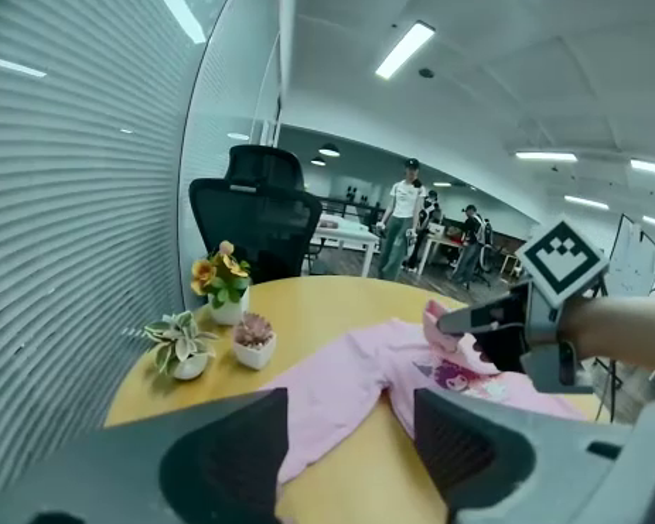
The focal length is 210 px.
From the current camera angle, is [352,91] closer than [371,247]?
No

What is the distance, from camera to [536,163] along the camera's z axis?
3.603 metres

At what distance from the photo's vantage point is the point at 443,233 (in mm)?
4035

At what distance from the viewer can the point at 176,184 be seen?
68.5 cm

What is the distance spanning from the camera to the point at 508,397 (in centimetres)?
25.9

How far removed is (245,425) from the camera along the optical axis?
0.057 metres

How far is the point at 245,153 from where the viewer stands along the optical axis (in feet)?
2.501

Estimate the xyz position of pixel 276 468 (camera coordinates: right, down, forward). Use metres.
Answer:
(-0.025, 0.087, 0.067)

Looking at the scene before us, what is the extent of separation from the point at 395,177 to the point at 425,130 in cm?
133.0

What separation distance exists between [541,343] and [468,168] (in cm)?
524.6

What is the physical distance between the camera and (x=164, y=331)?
0.243m

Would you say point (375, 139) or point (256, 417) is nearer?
point (256, 417)

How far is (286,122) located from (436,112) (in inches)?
110.52

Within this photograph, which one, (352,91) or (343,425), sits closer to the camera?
(343,425)

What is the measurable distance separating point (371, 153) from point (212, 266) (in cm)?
504.7

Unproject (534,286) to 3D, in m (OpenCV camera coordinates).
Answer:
(0.181, 0.017, 0.137)

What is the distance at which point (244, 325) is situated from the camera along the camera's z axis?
300mm
